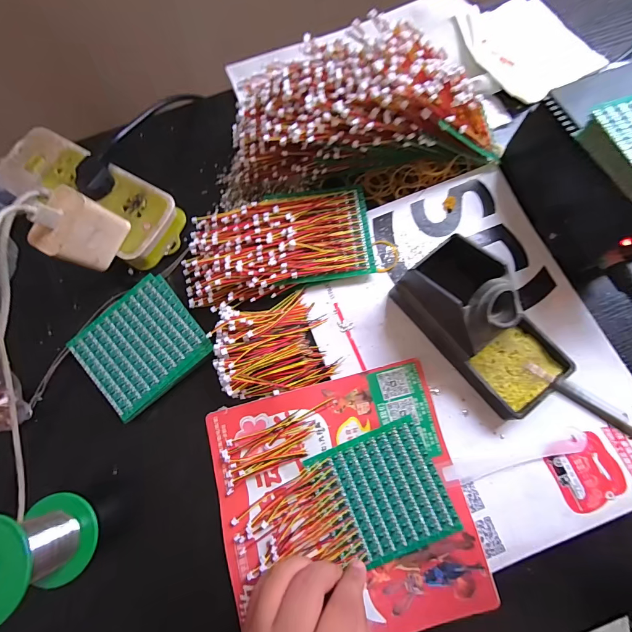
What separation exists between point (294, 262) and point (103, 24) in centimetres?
74.9

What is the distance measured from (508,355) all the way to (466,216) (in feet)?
0.47

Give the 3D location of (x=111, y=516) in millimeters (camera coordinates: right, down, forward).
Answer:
(-210, 206, 359)

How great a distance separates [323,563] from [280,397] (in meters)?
0.13

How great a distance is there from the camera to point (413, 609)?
27.0cm

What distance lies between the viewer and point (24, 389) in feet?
1.04

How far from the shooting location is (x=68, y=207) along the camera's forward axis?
272 millimetres

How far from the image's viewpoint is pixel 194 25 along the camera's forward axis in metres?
0.77

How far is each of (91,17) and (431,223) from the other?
31.22 inches

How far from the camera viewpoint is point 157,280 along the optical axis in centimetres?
33.3

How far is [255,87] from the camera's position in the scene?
1.065ft

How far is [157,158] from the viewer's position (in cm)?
38.8

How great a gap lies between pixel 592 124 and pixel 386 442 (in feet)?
0.95

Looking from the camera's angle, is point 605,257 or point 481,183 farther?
point 481,183

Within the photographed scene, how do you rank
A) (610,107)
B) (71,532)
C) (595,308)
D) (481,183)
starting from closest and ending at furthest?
(610,107)
(71,532)
(595,308)
(481,183)

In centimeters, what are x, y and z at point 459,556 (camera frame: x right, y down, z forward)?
(11.2, 18.8, 27.4)

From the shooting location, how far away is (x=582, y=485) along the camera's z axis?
28.6 cm

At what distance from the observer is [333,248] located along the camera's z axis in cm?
33.3

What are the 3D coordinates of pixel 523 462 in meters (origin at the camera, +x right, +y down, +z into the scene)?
(0.174, 0.123, 0.294)

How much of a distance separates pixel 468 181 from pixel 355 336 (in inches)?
7.83

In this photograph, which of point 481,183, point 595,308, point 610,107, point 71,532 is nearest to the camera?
point 610,107

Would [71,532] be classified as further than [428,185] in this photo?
No

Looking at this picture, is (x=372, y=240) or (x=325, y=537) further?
(x=372, y=240)
